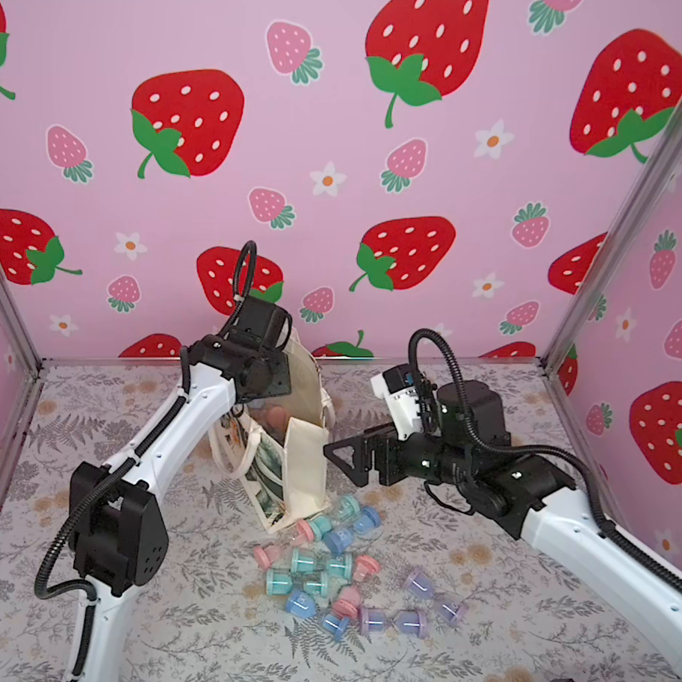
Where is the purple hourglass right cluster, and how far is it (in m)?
(420, 583), 0.882 m
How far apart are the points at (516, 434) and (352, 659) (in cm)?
57.7
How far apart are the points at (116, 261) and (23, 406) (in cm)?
40.6
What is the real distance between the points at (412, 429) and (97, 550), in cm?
40.6
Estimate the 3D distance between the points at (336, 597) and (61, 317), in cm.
80.6
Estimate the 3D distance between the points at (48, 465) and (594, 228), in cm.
113.9
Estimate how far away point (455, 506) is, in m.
1.01
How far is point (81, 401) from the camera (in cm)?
116.6
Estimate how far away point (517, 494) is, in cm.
55.3
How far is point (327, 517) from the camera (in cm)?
97.1
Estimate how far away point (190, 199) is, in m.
0.97
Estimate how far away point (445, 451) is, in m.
0.65
